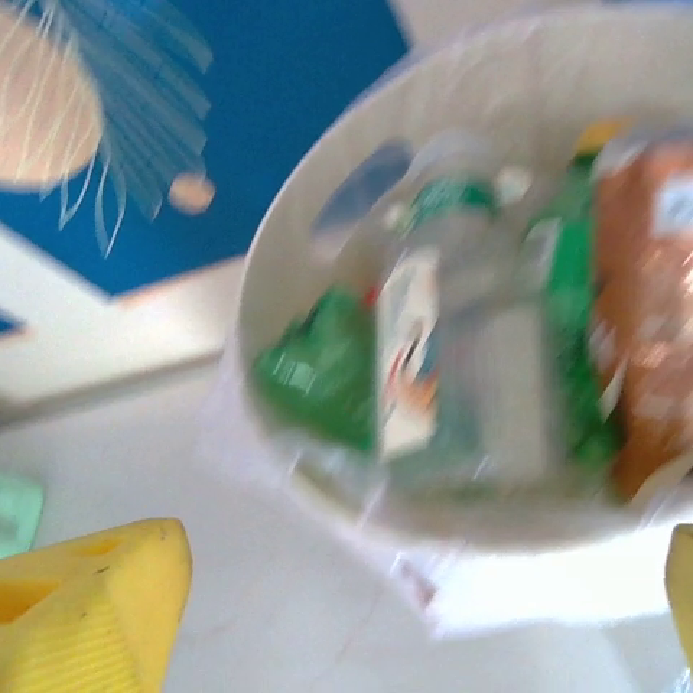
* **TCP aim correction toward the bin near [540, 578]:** Right 0.034 meters, down 0.068 meters.
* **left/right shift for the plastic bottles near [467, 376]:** Right 0.013 meters.
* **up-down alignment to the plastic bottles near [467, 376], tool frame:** Down 0.026 meters.
